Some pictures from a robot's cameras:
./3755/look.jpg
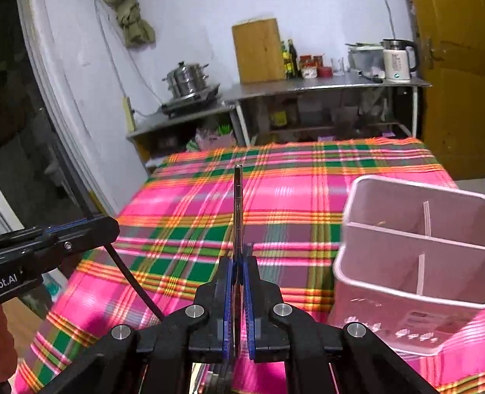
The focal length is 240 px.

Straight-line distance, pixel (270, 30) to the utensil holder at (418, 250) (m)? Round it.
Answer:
1.54
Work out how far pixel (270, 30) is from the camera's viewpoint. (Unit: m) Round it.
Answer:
1.24
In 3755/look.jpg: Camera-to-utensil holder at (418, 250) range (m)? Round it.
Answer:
0.15
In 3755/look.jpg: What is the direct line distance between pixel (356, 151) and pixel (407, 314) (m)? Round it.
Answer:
0.44
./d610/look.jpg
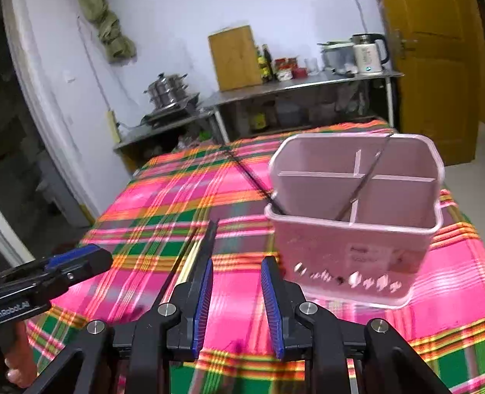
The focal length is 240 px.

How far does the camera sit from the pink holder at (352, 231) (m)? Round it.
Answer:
0.16
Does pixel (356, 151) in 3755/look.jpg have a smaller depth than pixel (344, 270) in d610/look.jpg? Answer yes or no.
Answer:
No
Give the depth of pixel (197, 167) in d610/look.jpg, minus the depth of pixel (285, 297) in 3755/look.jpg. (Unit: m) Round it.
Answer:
0.34
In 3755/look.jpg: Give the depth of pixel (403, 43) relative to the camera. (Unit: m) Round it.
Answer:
0.81
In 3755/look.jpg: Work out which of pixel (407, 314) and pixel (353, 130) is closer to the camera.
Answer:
pixel (407, 314)
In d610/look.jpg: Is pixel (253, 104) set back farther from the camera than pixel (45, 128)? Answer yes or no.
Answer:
Yes
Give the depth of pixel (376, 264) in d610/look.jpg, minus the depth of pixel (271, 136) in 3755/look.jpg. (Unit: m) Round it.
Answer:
-1.43
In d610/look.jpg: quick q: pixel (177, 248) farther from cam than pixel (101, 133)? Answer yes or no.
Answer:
No
